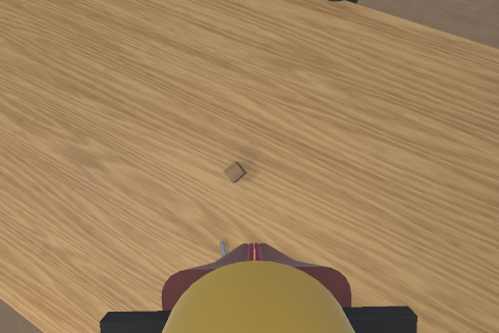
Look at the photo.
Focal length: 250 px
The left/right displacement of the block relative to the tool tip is 3.0 cm left.
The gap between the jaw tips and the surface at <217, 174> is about 32.7 cm.
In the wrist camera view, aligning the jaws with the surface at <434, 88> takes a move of 29.6 cm right and 15.1 cm up.
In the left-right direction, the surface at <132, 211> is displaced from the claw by 24.0 cm left.
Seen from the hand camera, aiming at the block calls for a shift up.
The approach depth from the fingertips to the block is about 28.8 cm.
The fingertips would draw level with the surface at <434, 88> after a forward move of 27.6 cm.
